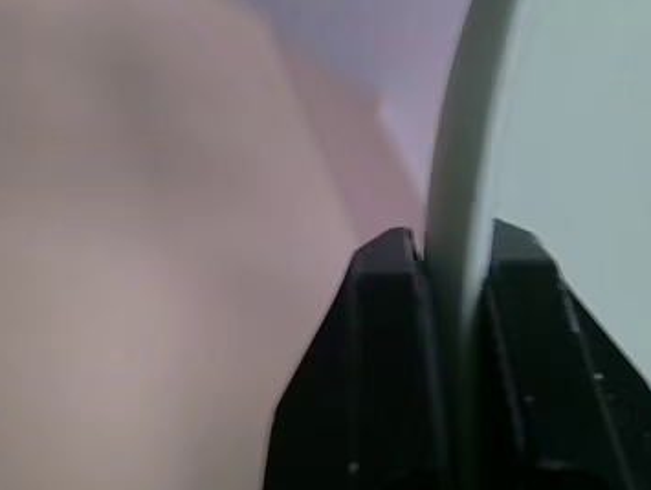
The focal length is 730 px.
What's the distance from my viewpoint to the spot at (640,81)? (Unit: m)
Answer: 0.134 metres
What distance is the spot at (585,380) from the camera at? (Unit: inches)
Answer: 2.6 inches
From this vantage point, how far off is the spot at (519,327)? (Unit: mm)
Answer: 68 millimetres
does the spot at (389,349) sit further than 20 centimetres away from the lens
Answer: no
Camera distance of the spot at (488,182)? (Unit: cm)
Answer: 7.4 centimetres
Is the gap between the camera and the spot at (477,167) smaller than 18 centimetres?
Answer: yes
